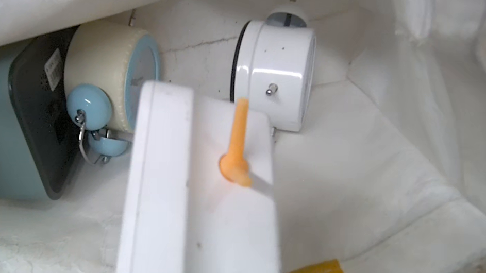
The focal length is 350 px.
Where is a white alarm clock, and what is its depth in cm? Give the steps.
Location: (279, 74)
Opposite edges: (234, 59), (312, 72)
Apparent size = sqrt((312 - 234)**2 + (72 - 59)**2) = 79 px
Physical size ~ 5.6 cm
Distance = focal length * physical size / apparent size = 350 * 5.6 / 79 = 24.8 cm
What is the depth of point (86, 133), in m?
0.287
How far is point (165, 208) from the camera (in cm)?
8.1
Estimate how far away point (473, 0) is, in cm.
10.6
